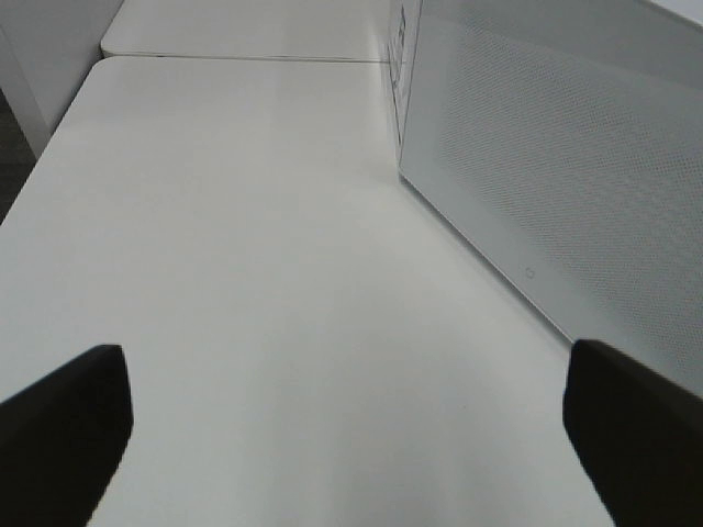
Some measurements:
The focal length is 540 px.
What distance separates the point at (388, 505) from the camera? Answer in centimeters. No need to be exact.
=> 29
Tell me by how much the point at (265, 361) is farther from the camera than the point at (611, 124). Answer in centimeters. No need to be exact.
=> 7
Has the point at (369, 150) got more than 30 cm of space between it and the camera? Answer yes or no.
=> Yes
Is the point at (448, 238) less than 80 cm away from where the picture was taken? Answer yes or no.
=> Yes
